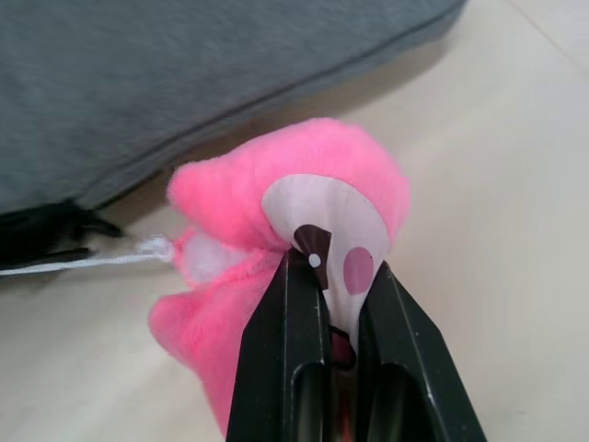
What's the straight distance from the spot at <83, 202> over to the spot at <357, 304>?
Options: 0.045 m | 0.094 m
0.094 m
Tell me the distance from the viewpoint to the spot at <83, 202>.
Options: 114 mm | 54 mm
114 mm
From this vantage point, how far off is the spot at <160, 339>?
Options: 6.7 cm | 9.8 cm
9.8 cm
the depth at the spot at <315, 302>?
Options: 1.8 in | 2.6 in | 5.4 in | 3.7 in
2.6 in
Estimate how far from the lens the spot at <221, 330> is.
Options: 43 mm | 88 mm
88 mm
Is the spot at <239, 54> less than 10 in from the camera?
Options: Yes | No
Yes
